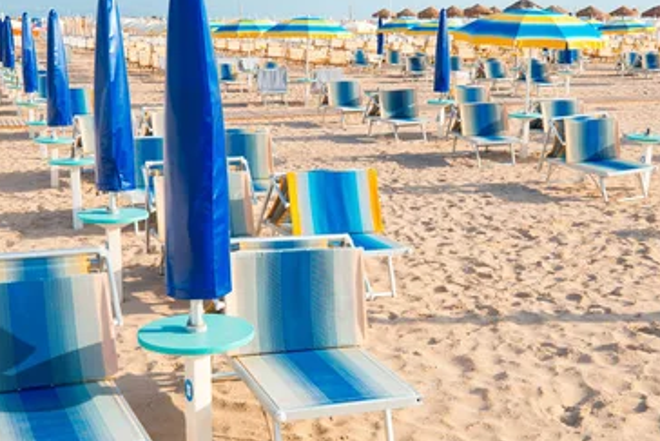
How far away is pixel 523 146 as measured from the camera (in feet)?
37.2

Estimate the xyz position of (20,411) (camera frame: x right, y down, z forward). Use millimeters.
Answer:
(-1126, 694, 3467)

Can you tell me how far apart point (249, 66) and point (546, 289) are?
15.7 meters

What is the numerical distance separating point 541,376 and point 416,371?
2.02 ft

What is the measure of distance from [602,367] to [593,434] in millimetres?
804

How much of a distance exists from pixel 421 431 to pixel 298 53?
26385 mm

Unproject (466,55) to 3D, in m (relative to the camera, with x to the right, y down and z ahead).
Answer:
(4.76, -5.74, 32.68)

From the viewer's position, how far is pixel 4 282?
3827 millimetres

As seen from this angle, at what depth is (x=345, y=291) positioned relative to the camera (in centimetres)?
415

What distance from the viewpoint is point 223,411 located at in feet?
13.9

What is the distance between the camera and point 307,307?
4.10 metres

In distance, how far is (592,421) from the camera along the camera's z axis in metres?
4.07

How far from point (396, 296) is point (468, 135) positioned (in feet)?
17.6

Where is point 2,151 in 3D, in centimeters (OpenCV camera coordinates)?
(-417, -88, 1214)

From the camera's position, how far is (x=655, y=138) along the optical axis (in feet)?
30.0

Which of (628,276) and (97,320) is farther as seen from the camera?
(628,276)

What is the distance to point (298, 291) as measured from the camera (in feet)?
13.5

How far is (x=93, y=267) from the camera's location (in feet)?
14.1

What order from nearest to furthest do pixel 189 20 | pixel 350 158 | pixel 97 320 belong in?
pixel 189 20
pixel 97 320
pixel 350 158

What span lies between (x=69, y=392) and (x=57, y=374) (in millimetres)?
106

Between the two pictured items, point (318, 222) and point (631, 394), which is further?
point (318, 222)

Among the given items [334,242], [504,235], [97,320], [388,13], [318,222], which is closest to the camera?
[97,320]

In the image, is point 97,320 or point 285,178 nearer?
point 97,320
